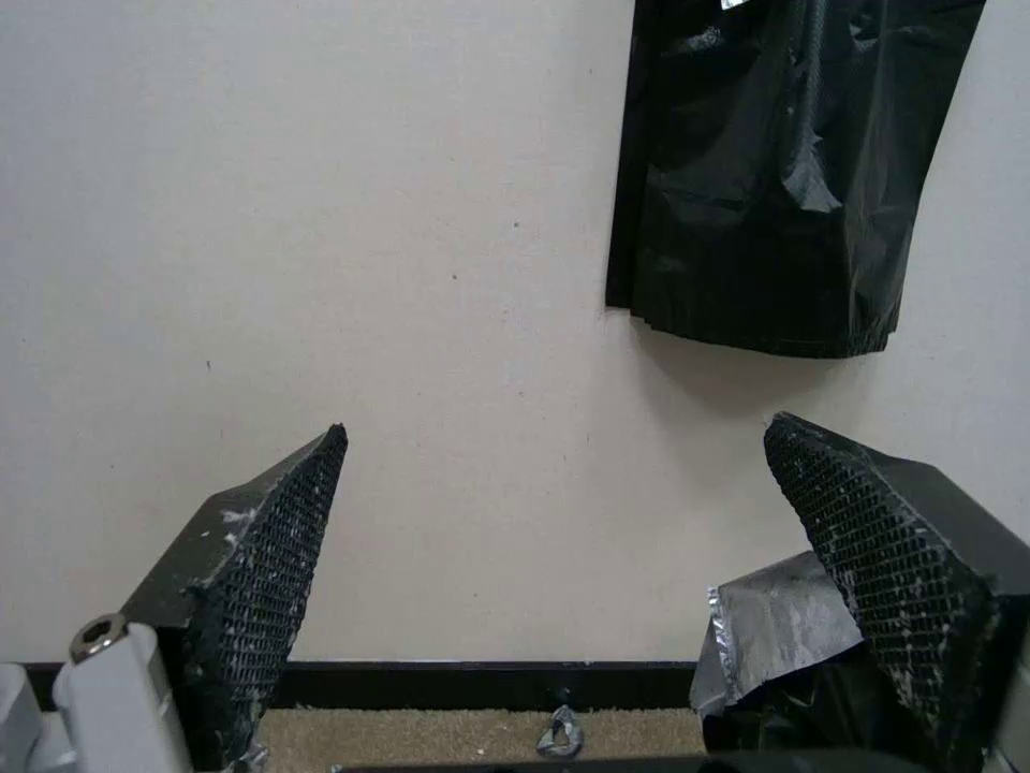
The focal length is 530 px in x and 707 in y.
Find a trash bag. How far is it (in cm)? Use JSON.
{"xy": [784, 119], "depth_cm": 42.6}
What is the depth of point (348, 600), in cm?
63.6
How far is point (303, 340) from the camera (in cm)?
54.7
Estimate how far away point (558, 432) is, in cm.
58.7
